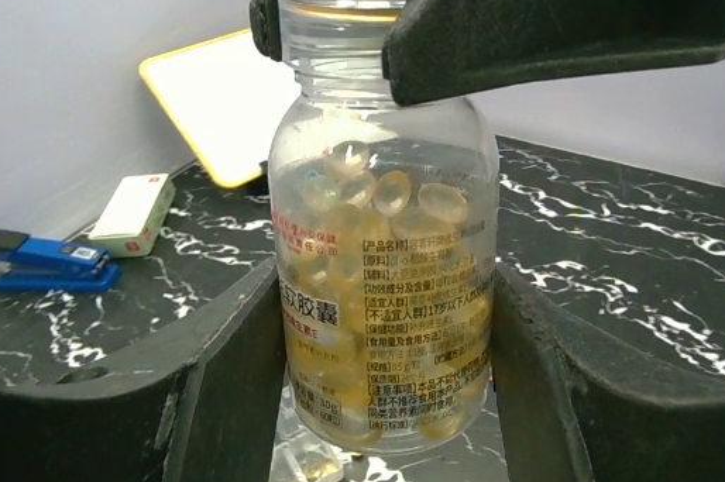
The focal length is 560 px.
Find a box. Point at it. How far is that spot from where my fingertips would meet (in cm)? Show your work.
Where the fingertips would meet: at (389, 276), depth: about 14.9 cm
Box: at (126, 230), depth: about 58.4 cm
Forward = object depth - fingertip depth = 58.4 - 14.9 = 43.5 cm
Right of the fingertips: about -28.4 cm
Down from the fingertips: about 0.7 cm
Distance = sqrt(forward^2 + right^2 + down^2) = sqrt(43.5^2 + (-28.4)^2 + 0.7^2) = 52.0 cm
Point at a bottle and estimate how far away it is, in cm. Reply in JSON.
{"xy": [385, 188], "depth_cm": 10.4}
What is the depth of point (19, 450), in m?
0.05
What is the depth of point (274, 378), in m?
0.13
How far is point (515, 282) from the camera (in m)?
0.12
